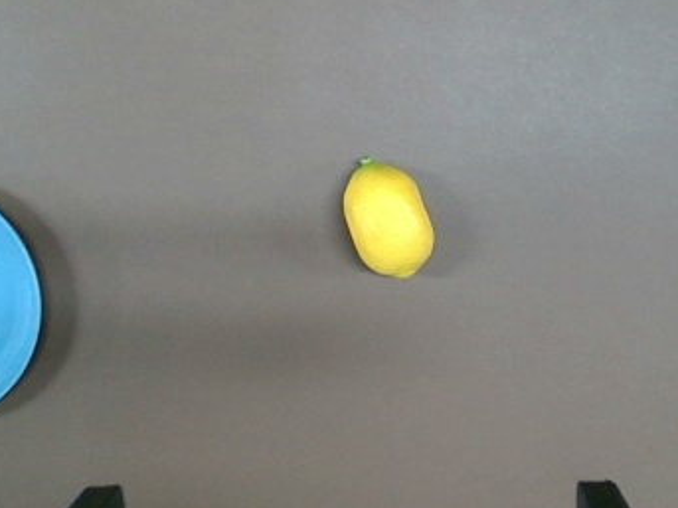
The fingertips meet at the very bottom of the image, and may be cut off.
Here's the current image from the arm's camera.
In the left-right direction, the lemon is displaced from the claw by 0.3 centimetres to the right.
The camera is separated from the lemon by 54.0 centimetres.
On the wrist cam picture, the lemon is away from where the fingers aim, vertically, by 1.2 centimetres up.
